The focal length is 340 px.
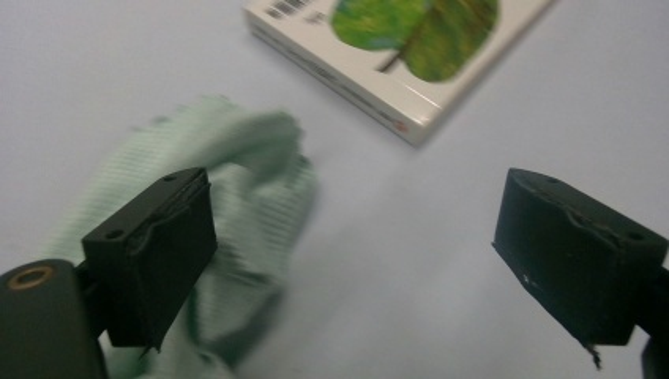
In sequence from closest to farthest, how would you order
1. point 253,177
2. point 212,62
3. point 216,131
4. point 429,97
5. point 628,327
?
1. point 628,327
2. point 216,131
3. point 253,177
4. point 429,97
5. point 212,62

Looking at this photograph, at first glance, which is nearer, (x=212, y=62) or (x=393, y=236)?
(x=393, y=236)

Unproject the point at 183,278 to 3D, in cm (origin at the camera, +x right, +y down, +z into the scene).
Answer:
(-3.6, 2.1, 8.2)

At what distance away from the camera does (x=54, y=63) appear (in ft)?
0.67

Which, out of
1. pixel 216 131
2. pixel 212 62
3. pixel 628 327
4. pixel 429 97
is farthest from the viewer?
pixel 212 62

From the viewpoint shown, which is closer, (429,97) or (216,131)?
(216,131)

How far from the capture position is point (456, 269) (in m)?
0.15

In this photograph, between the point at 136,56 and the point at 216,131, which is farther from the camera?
the point at 136,56

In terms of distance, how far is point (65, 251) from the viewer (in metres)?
0.14

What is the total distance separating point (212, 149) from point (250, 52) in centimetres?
11.0

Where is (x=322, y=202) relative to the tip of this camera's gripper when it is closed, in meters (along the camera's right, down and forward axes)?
(-0.015, -0.001, 0.052)

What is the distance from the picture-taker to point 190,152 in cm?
11.9

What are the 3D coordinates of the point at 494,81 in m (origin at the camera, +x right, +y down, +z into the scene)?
(0.092, -0.062, 0.196)

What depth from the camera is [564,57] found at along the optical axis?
20.3 centimetres

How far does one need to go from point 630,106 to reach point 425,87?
118mm

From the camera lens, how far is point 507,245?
0.302 feet

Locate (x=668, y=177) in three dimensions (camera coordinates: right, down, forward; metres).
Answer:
(0.166, -0.006, 0.170)

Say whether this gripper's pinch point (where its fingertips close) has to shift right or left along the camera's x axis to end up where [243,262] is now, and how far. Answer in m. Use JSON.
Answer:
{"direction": "left", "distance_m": 0.042}

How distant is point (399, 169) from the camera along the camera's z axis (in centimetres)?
17.3

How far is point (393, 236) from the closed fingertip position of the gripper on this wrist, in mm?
51

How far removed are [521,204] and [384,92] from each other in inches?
4.13

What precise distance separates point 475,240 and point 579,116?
0.321 ft

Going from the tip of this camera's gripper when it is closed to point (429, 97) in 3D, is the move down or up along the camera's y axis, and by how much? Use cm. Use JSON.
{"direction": "up", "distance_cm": 5.4}

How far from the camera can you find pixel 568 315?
7.4 cm

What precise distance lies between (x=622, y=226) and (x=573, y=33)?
0.20 metres

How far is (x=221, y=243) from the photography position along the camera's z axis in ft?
0.34

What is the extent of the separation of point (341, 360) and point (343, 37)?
0.533 feet
